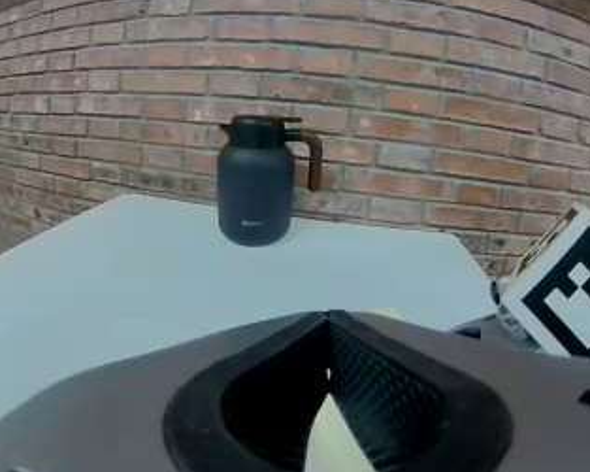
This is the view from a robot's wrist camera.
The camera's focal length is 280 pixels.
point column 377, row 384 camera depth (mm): 78
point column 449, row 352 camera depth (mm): 73
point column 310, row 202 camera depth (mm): 616
